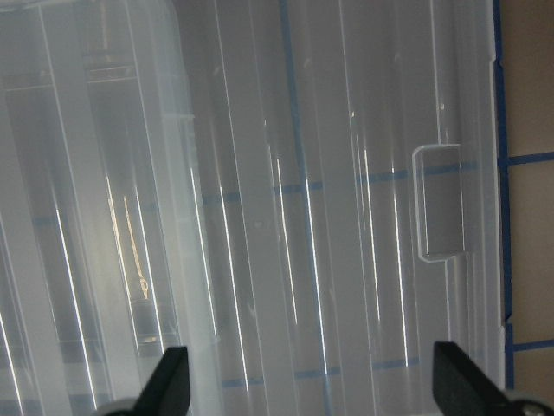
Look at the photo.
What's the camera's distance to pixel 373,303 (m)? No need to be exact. 0.50
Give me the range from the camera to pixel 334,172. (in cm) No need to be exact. 48
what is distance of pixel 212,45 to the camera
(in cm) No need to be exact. 45
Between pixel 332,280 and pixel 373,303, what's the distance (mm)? 60
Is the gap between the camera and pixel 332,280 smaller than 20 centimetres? no
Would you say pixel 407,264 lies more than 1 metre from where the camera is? no
